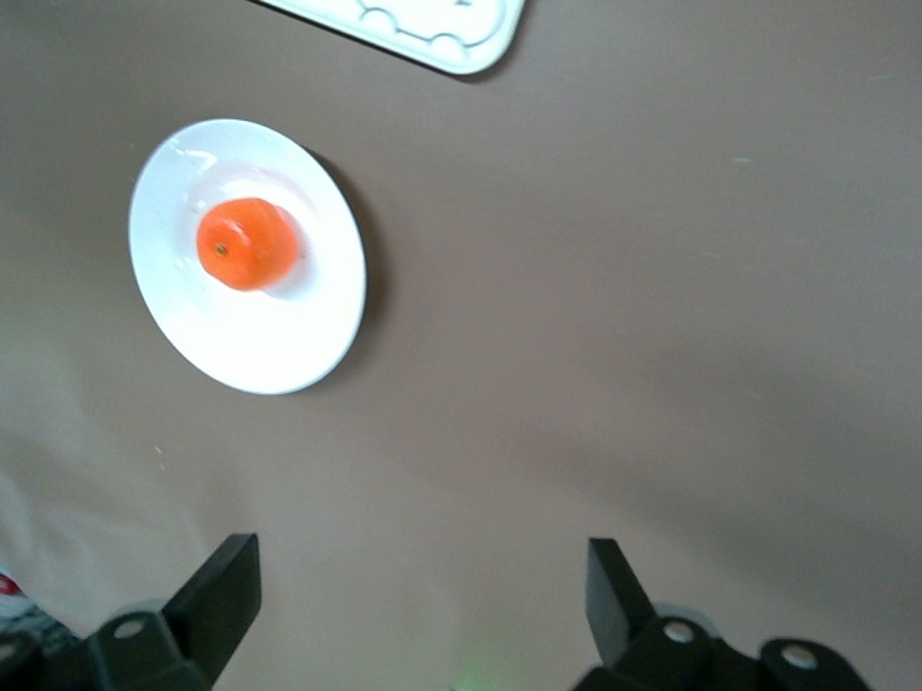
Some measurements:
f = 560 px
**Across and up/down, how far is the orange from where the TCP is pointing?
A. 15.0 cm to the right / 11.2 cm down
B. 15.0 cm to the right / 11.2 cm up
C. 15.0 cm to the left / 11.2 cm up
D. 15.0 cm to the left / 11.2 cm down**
C

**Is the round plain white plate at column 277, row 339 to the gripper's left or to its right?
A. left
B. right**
A

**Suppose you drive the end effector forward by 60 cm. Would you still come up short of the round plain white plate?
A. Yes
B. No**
B

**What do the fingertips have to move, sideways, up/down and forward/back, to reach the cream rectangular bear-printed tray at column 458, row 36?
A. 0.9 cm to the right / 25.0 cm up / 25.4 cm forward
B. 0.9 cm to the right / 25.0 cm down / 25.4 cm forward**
A

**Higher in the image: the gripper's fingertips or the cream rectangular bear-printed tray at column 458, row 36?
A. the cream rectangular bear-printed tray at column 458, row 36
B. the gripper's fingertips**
A

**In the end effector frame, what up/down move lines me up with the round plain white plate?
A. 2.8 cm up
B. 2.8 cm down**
A

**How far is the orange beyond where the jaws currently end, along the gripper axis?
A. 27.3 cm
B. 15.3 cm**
A

